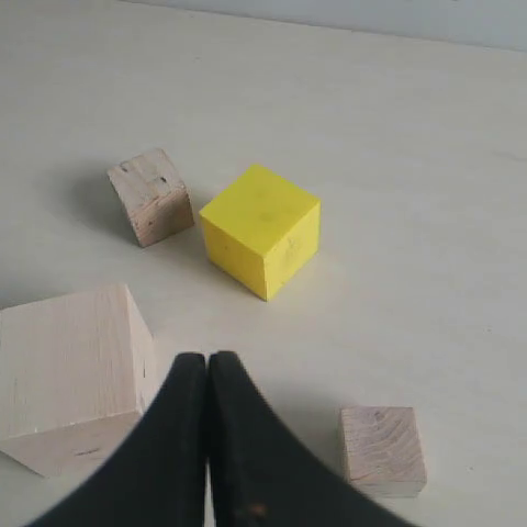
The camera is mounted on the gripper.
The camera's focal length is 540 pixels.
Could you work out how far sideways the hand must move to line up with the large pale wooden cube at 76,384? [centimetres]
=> left 6.7 centimeters
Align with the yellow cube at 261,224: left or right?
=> right
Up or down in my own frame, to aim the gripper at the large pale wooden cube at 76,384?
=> down
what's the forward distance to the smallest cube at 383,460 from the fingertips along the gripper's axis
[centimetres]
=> 12.5 centimeters
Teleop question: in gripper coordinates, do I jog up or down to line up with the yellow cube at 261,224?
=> down
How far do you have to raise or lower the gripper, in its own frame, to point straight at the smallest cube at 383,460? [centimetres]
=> down 13.3 centimeters
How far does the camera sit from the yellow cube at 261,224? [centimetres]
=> 36.1 centimeters
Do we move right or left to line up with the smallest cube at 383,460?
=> right
